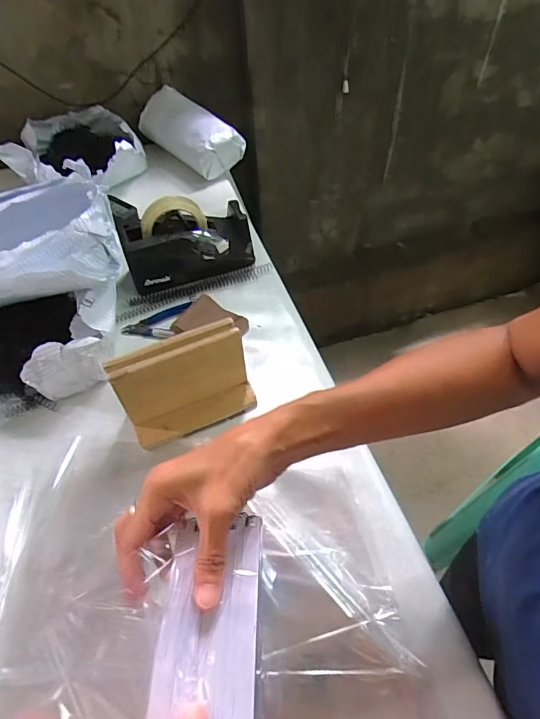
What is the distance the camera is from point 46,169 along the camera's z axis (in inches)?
34.00

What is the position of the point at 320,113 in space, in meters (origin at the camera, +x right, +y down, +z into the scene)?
(0.141, -0.688, 1.241)

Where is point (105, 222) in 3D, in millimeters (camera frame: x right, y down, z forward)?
(-221, -184, 595)

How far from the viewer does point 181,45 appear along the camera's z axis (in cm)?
98.6

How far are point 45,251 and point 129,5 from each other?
2.241ft

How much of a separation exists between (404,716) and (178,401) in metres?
0.392

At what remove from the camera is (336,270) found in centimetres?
159.4

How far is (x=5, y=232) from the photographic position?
2.123 feet

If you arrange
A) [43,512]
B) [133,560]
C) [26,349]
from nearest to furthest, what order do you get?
1. [133,560]
2. [43,512]
3. [26,349]

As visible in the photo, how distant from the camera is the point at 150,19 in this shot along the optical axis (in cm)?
93.4

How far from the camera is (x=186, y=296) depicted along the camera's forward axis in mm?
719

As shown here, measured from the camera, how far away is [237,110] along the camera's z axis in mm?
1103

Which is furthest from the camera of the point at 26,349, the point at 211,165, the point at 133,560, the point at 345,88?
the point at 345,88

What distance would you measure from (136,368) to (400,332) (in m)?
1.420

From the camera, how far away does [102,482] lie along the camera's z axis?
0.533 metres

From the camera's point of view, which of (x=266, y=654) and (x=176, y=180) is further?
(x=176, y=180)

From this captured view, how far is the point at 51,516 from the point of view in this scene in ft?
1.660

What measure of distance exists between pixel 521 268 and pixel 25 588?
1.883 metres

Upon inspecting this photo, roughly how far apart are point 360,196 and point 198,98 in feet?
2.030

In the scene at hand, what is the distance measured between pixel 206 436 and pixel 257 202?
0.963 meters

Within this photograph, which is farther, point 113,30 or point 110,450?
point 113,30

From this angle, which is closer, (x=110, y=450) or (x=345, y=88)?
(x=110, y=450)

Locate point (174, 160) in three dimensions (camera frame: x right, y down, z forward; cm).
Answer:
(-21.6, -45.0, 100.2)
